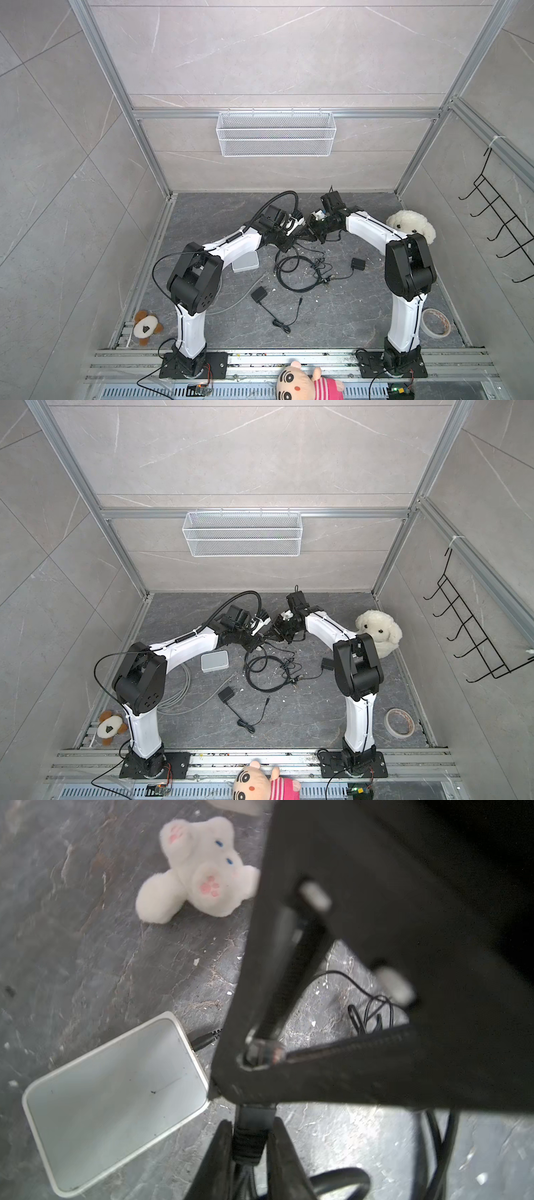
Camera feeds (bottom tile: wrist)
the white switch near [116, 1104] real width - 70 millimeters
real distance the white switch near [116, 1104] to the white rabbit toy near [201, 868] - 165 millimeters
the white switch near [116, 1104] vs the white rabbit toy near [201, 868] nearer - The white switch
